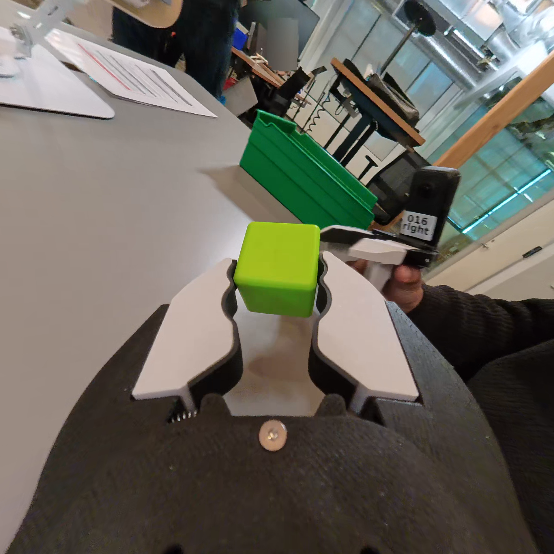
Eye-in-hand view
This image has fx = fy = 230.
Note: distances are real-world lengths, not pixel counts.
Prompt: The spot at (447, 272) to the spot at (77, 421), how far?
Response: Approx. 4216 millimeters.

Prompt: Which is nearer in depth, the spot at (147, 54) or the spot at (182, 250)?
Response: The spot at (182, 250).

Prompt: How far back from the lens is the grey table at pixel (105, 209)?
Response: Approx. 216 millimeters.

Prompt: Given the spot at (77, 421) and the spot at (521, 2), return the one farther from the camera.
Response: The spot at (521, 2).

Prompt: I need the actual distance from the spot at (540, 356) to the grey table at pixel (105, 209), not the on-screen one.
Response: Approx. 494 millimeters.

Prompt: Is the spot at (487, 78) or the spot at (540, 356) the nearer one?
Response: The spot at (540, 356).

